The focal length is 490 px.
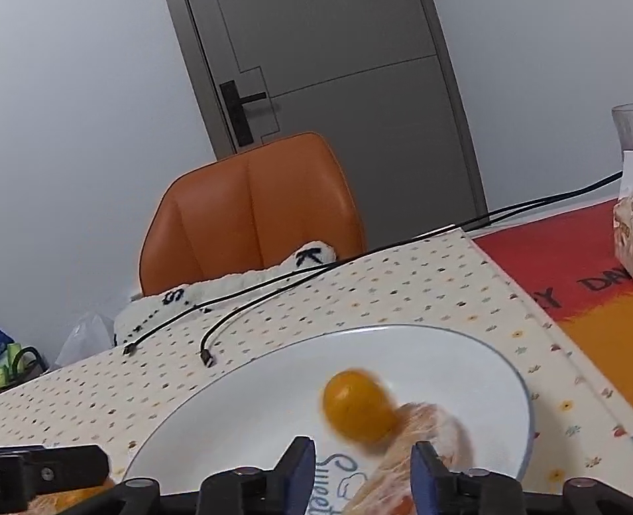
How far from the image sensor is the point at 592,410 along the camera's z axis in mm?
211

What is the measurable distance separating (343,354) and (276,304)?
22.9 centimetres

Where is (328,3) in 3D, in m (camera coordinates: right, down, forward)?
(0.024, -0.904, 1.595)

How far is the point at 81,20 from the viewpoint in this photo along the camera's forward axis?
1545 millimetres

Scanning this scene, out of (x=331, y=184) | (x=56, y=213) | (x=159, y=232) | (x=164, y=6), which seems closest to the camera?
(x=331, y=184)

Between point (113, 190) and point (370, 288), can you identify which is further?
point (113, 190)

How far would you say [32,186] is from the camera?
5.511 feet

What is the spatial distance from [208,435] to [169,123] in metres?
1.584

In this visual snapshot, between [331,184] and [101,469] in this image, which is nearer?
[101,469]

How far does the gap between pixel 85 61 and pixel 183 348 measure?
5.085 ft

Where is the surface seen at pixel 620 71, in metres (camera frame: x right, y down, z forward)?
(0.567, -0.385, 0.780)

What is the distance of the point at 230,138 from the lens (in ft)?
5.550

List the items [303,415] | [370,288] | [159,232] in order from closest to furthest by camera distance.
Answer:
[303,415], [370,288], [159,232]

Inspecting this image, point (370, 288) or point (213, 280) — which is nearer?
point (370, 288)

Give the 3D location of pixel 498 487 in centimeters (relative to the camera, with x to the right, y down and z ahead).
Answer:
(3.4, 4.3, 8.2)

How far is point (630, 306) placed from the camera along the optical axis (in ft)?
0.982

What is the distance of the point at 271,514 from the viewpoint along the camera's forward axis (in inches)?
3.50

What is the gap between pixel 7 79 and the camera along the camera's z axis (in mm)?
1567

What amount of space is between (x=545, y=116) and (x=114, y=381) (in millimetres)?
1150

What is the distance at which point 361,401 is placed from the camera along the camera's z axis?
23.2 cm

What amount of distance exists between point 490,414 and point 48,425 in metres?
0.423

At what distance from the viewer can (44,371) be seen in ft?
5.956

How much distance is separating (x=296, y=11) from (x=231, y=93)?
0.369 meters
